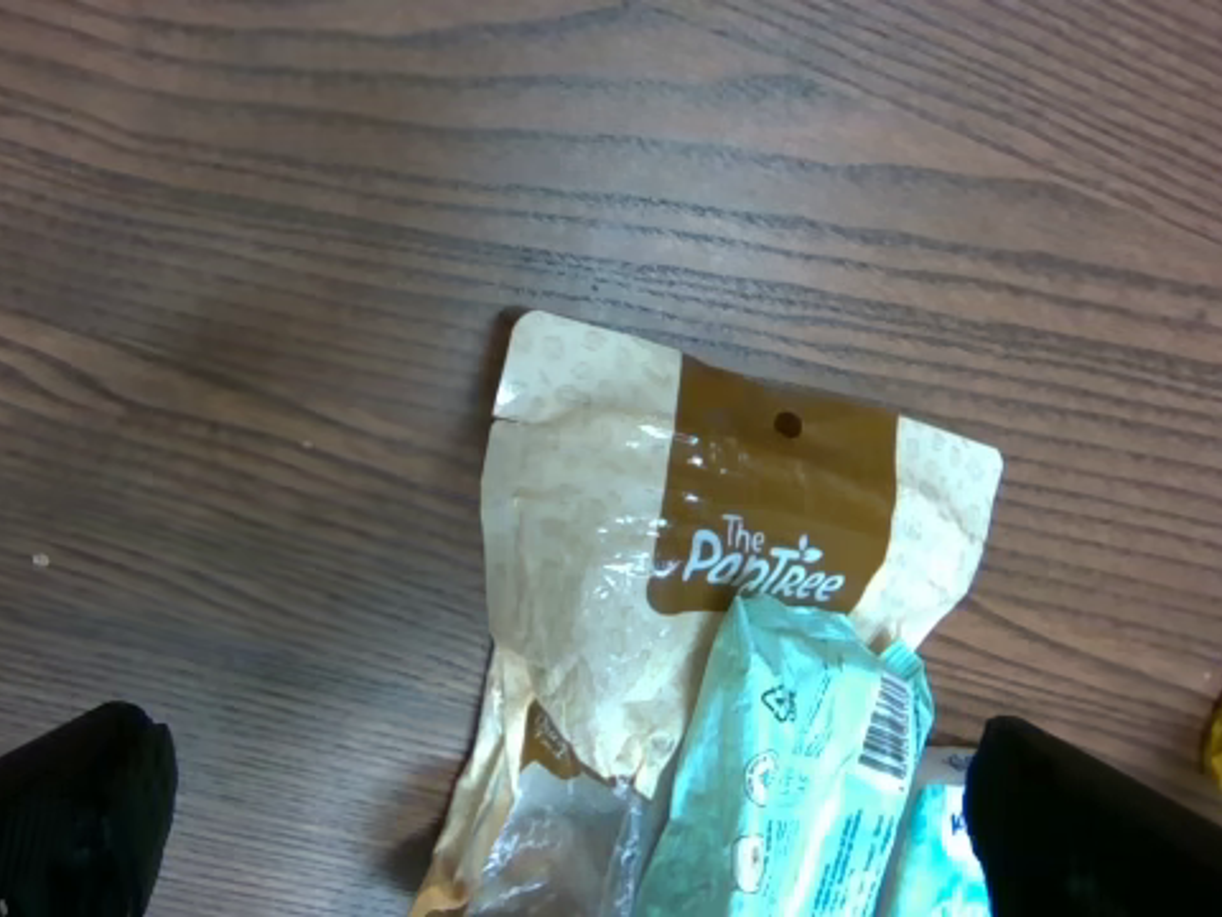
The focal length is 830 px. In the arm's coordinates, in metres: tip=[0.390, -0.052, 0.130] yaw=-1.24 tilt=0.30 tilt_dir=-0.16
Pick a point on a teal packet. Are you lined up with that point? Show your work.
Teal packet: pixel (810, 724)
Where the gripper would land: (494, 517)
Gap right in the picture ≈ 0.075 m
Gap up in the picture ≈ -0.049 m
Picture right, in the arm's axes = (cos(yaw), sin(yaw)) = (cos(-1.24), sin(-1.24)) = (0.325, -0.946)
Picture up, in the arm's axes = (-sin(yaw), cos(yaw)) = (0.946, 0.325)
Move = gap right · picture right + gap up · picture up = 0.075 · (0.325, -0.946) + (-0.049) · (0.946, 0.325) = (-0.022, -0.087) m
Target = tip + move = (0.390, -0.052) + (-0.022, -0.087) = (0.368, -0.139) m
Length of the move = √((-0.022)² + (-0.087)²) = 0.090 m
Lined up (within 0.02 m)? 0.090 ≥ 0.02, so no
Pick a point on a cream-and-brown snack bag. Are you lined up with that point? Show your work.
Cream-and-brown snack bag: pixel (693, 485)
Where the gripper would land: (494, 517)
Gap right in the picture ≈ 0.047 m
Gap up in the picture ≈ 0.008 m
Picture right, in the arm's axes = (cos(yaw), sin(yaw)) = (cos(-1.24), sin(-1.24)) = (0.325, -0.946)
Picture up, in the arm's axes = (-sin(yaw), cos(yaw)) = (0.946, 0.325)
Move = gap right · picture right + gap up · picture up = 0.047 · (0.325, -0.946) + 0.008 · (0.946, 0.325) = (0.023, -0.042) m
Target = tip + move = (0.390, -0.052) + (0.023, -0.042) = (0.413, -0.094) m
Length of the move = √(0.023² + (-0.042)²) = 0.048 m
Lined up (within 0.02 m)? 0.048 ≥ 0.02, so no
